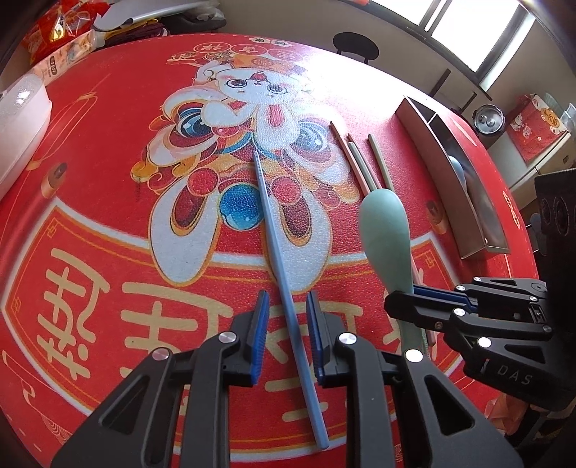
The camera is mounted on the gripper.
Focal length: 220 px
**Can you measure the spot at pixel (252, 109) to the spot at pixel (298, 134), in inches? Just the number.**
2.4

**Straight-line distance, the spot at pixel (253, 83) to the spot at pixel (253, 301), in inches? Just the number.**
10.5

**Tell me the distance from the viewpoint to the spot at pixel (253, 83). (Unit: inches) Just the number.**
9.4

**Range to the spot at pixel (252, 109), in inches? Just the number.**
8.3

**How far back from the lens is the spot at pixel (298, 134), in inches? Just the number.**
8.2

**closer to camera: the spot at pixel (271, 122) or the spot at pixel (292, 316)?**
spot at pixel (292, 316)

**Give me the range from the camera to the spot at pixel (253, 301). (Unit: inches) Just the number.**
5.1

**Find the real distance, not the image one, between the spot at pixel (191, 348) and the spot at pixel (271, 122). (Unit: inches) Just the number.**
8.3

